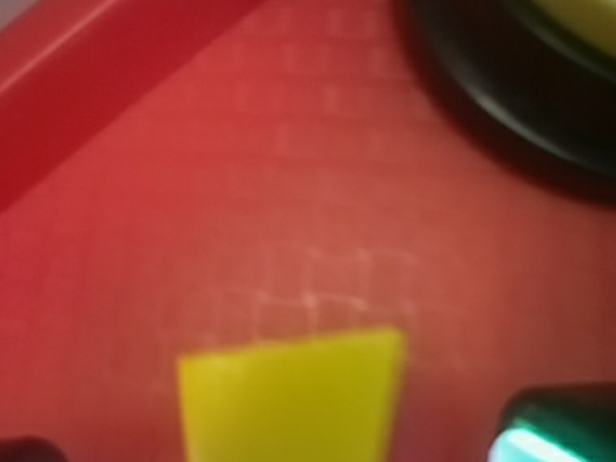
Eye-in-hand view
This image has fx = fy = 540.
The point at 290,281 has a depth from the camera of 9.3 cm.
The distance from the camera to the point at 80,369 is 9.1 cm.
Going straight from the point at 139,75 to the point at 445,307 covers 6.9 cm.
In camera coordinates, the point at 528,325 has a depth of 9.0 cm.
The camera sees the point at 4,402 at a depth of 8.9 cm.
